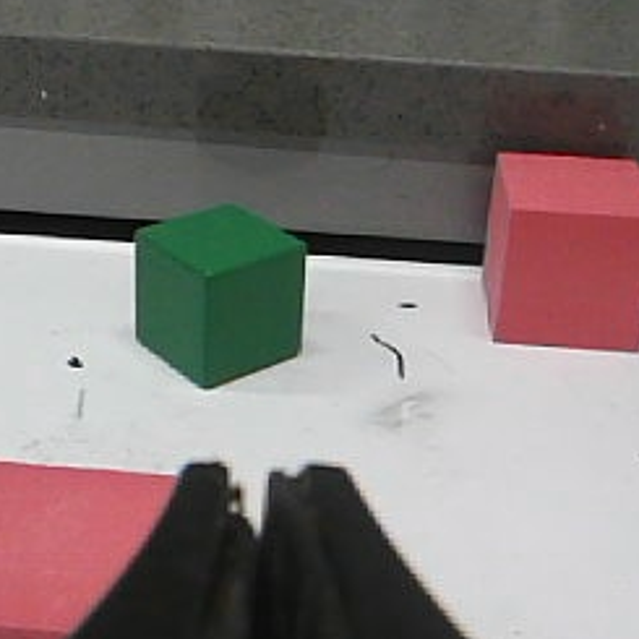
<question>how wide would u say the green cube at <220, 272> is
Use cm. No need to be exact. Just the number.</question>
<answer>6</answer>
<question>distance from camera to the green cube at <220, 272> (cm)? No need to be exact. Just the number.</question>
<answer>46</answer>
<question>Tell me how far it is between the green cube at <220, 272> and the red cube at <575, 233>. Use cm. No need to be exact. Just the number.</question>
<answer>14</answer>
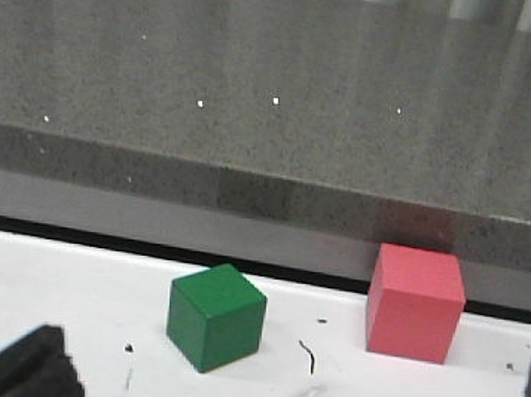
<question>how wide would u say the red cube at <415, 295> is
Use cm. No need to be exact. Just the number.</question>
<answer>7</answer>
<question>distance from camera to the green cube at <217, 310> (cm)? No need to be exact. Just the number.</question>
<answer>47</answer>
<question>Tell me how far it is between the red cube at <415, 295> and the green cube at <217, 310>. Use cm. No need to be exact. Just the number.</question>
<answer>14</answer>
